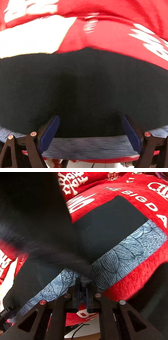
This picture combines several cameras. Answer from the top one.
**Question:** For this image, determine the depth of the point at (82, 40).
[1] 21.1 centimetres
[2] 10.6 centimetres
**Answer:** 1

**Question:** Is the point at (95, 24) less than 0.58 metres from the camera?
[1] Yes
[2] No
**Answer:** 1

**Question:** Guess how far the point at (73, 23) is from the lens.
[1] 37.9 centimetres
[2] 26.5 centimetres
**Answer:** 2

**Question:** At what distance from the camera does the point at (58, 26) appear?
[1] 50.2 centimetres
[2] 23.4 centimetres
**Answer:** 2

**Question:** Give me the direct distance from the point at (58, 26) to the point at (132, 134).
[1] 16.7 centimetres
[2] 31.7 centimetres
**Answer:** 2

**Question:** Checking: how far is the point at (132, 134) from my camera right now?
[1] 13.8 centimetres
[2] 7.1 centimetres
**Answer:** 2

